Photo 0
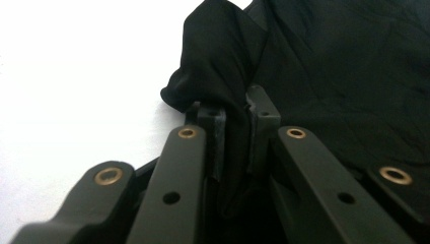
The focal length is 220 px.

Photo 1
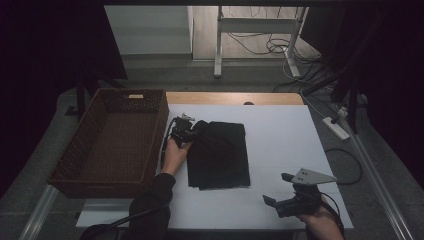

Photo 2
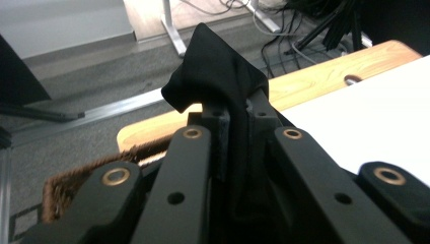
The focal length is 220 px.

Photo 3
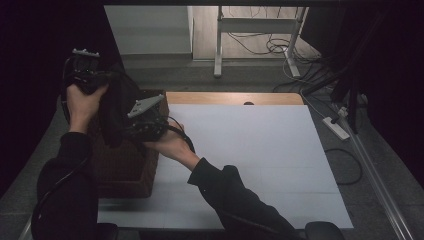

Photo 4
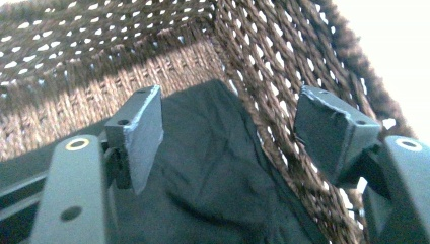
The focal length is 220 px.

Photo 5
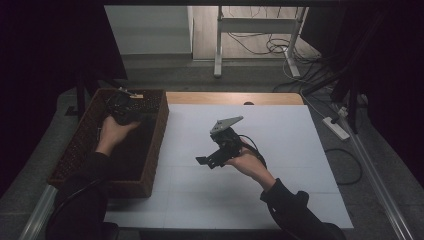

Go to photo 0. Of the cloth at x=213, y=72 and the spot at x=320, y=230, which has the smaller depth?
spot at x=320, y=230
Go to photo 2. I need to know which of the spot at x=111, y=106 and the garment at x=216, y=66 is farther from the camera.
spot at x=111, y=106
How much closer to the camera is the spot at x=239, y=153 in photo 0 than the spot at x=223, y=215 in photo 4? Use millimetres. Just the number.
56
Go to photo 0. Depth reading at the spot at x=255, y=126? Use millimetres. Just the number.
84
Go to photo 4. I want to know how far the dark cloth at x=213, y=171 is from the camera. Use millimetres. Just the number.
149
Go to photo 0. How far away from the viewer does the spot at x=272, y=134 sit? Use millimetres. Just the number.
85
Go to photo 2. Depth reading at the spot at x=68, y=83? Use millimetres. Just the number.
1337
